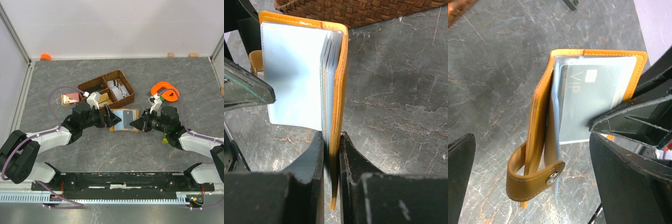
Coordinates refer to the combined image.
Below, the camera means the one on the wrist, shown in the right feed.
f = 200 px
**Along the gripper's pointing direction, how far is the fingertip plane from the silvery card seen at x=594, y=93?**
1.7 in along the approach axis.

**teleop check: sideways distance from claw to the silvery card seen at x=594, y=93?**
2.1 in to the right to line up with the silvery card seen at x=594, y=93.

